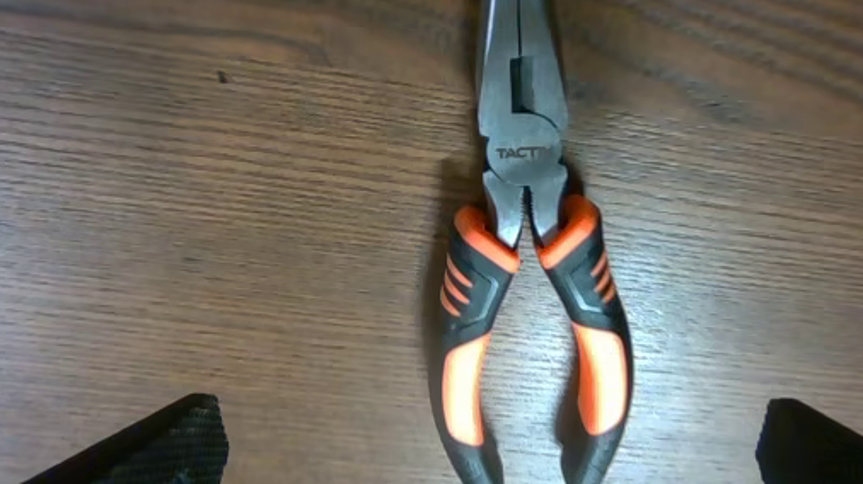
- fingertip move to the orange-handled pliers @ column 521, row 82: Right: 1 cm, up: 5 cm, forward: 4 cm
